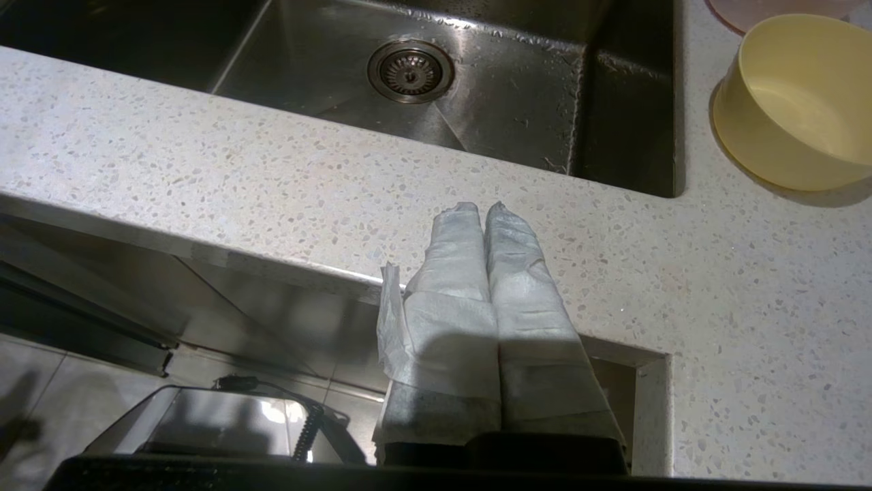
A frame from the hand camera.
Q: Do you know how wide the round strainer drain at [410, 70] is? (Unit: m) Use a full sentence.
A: For the round strainer drain at [410, 70], the width is 0.115 metres.
